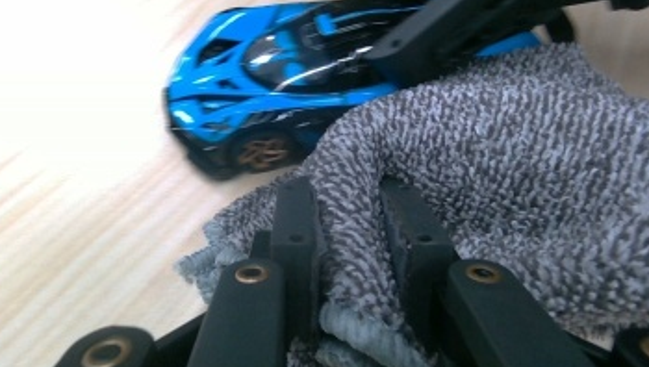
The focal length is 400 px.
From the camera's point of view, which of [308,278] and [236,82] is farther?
[236,82]

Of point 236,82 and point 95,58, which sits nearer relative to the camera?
point 236,82

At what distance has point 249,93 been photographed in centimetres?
14.1

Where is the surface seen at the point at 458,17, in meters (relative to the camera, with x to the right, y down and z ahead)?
(0.038, -0.047, 0.115)

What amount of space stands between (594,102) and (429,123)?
3.7 centimetres

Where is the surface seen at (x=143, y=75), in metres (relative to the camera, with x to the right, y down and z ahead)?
(-0.081, -0.049, 0.176)

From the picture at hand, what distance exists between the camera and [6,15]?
19.6 centimetres

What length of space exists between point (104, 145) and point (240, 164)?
2.31 inches

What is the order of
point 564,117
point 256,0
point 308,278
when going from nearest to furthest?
point 308,278
point 564,117
point 256,0

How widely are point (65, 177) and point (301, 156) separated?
0.292 ft

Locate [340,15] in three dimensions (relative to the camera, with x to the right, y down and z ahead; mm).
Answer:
(6, -61, 147)

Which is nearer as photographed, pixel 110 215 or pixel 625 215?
pixel 625 215

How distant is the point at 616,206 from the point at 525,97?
0.097 ft

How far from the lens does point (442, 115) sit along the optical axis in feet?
0.304

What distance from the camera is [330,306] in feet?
0.242

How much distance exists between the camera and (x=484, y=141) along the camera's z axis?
0.088 metres

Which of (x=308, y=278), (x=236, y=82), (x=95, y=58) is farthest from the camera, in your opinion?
(x=95, y=58)

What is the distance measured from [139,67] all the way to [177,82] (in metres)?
0.043

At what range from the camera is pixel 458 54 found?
124 mm

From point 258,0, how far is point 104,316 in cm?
16.5

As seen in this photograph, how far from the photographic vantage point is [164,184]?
146 millimetres

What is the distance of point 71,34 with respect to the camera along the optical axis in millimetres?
190

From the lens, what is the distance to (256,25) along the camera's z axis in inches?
6.28
